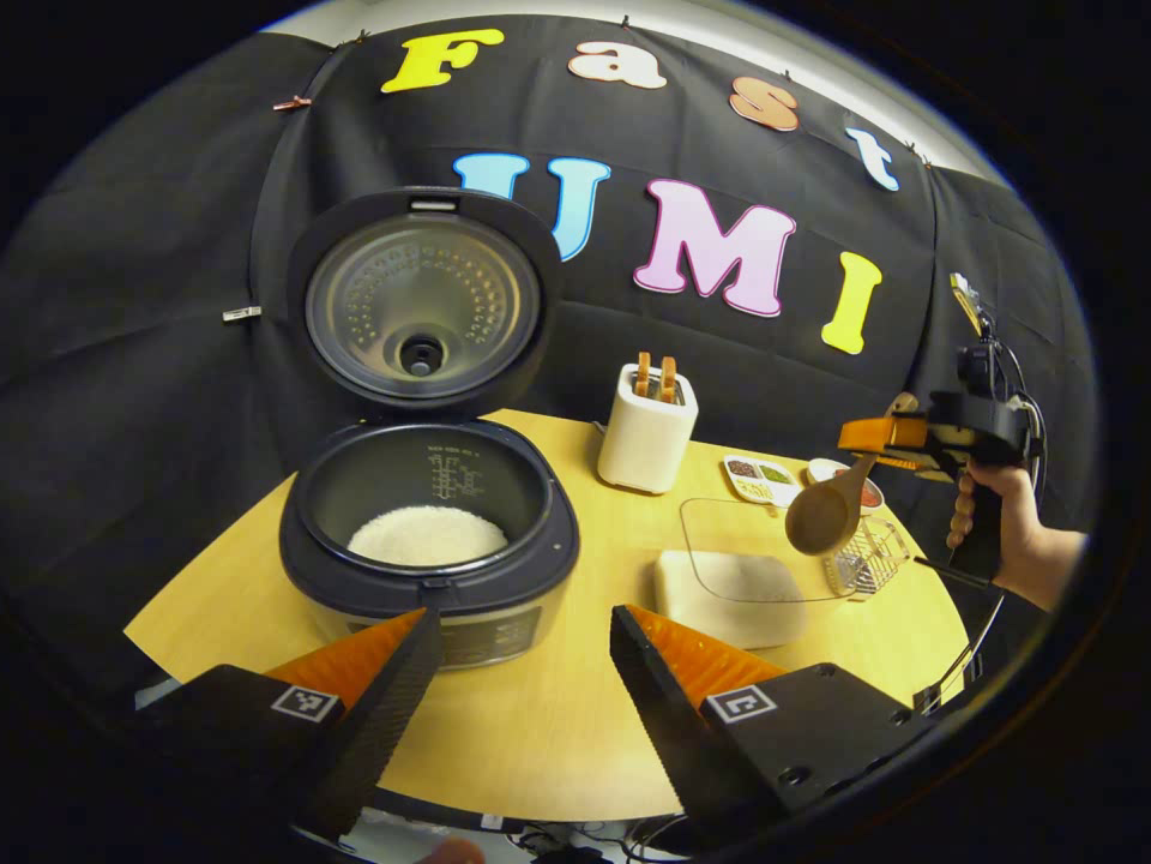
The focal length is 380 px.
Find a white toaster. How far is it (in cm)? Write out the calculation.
Position in the image: (648, 427)
Endpoints: (609, 420), (689, 440)
Size in pixels = √((689 − 609)² + (440 − 420)²) = 82 px
Actual size ≈ 12.2 cm
Depth = focal length × actual size ÷ size in pixels = 380 × 12.2 ÷ 82 = 56.5 cm
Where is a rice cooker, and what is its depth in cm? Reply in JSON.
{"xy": [433, 539], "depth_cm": 37.1}
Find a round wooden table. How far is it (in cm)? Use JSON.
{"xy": [540, 721], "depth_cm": 23.8}
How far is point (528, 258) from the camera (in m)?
0.276
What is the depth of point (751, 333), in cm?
71.3
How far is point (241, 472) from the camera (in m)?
0.778
